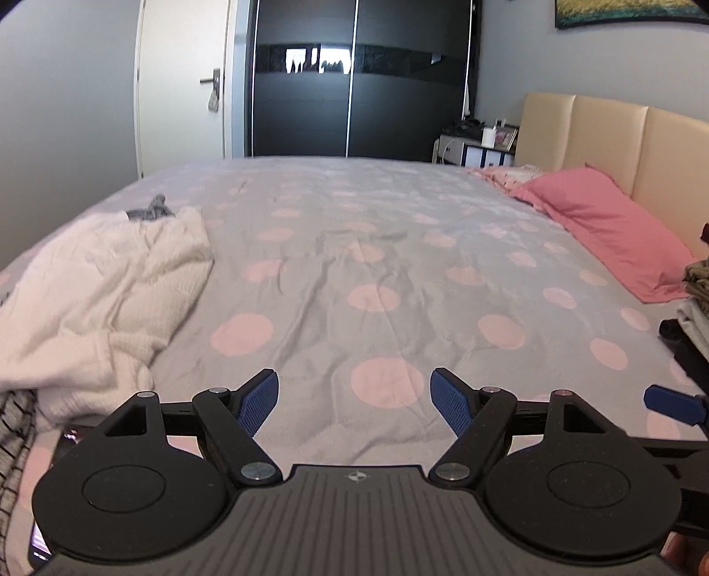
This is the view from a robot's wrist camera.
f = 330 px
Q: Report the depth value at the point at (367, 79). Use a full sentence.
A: Measured from the camera, the point at (367, 79) is 83.2 inches away.
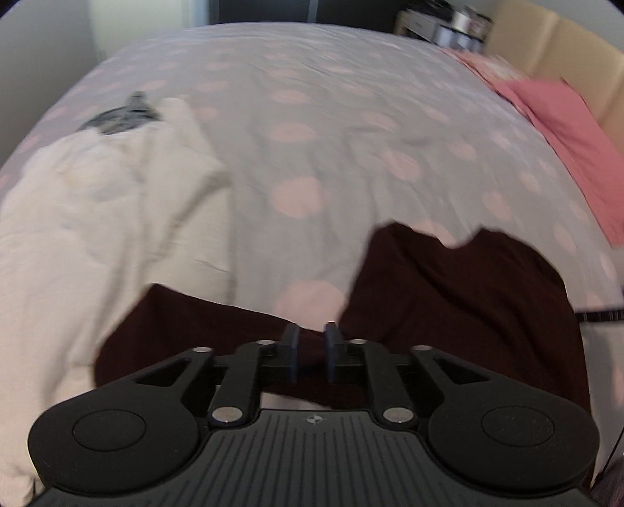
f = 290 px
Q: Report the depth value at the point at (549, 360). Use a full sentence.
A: Measured from the camera, the point at (549, 360) is 9.2 inches away.
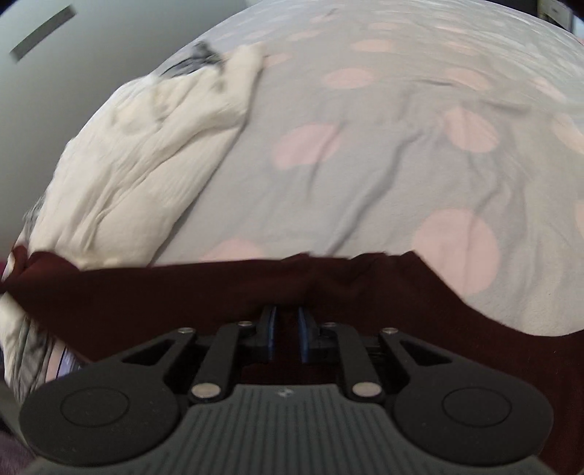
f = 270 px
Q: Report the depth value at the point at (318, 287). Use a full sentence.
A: Measured from the camera, the point at (318, 287) is 6.0 inches away.
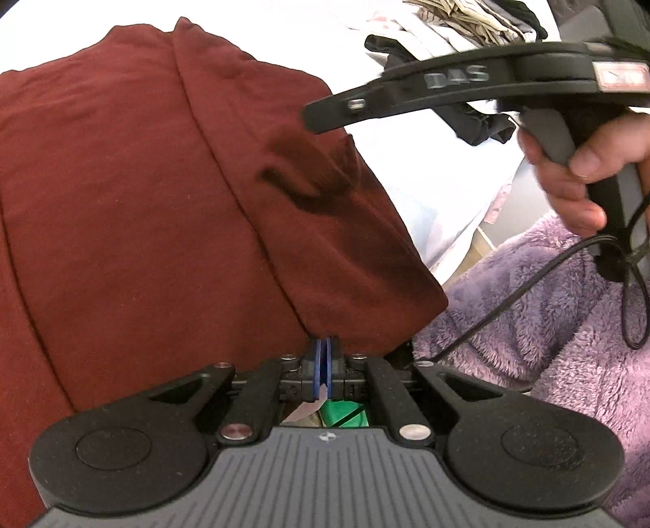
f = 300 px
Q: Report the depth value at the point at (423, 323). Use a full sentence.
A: Measured from the camera, the point at (423, 323) is 7.8 inches away.
